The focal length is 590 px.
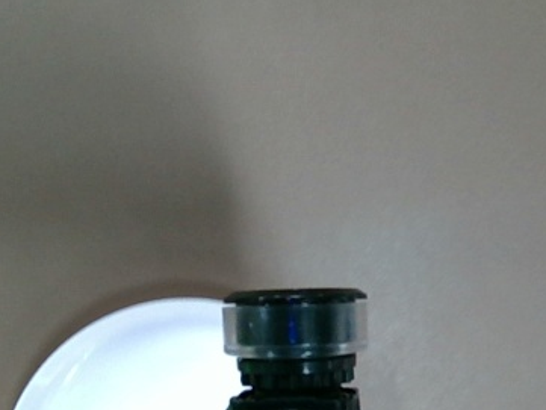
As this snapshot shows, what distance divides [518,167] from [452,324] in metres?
0.10

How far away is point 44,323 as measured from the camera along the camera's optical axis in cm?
31.7

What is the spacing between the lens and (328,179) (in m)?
0.32

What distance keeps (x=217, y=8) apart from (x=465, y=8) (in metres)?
0.14

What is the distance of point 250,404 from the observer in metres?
0.12

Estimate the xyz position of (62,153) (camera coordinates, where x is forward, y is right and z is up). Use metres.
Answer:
(0.321, -0.108, 0.026)

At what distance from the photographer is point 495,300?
318mm

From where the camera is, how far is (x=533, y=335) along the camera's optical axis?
12.50 inches

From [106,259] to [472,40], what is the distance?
232mm

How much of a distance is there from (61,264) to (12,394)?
0.07m

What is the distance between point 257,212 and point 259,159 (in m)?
0.03

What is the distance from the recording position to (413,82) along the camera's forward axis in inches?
12.74

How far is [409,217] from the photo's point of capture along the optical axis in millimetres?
320

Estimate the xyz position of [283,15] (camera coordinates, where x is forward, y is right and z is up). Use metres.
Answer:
(0.325, 0.007, 0.100)

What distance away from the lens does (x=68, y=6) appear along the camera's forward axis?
0.32m

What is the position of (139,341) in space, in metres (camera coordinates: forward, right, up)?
(0.309, -0.069, -0.071)

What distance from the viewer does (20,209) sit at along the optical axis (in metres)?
0.32

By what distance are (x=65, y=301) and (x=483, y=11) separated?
0.28 meters
